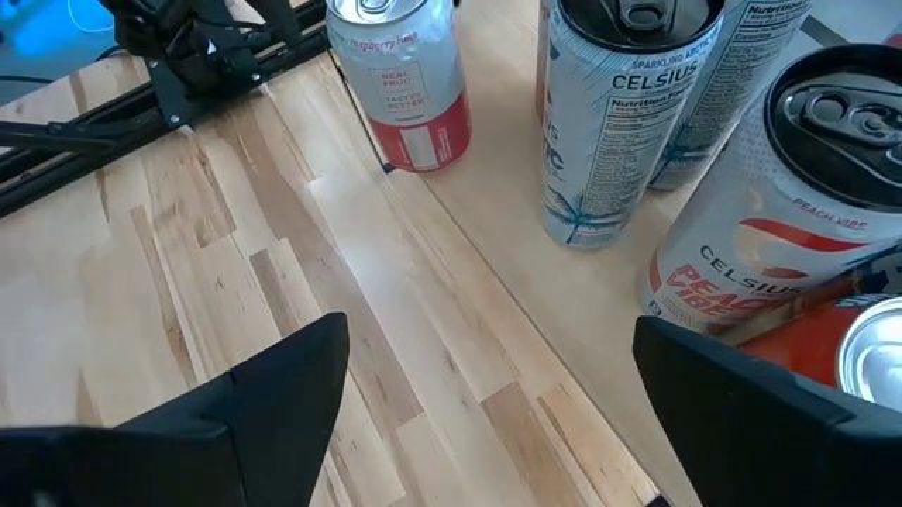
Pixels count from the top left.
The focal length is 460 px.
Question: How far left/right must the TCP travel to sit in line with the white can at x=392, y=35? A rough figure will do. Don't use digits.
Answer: four centimetres left

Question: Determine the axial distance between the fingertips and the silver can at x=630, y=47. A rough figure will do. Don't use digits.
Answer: six centimetres

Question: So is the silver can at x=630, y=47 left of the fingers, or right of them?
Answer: right

